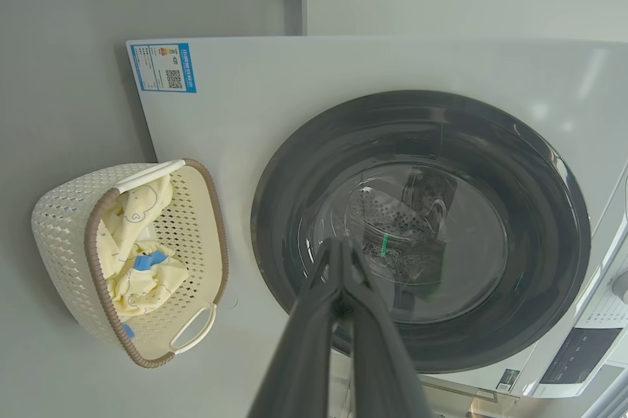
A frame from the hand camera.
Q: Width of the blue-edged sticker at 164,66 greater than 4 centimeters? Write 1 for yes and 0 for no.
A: 1
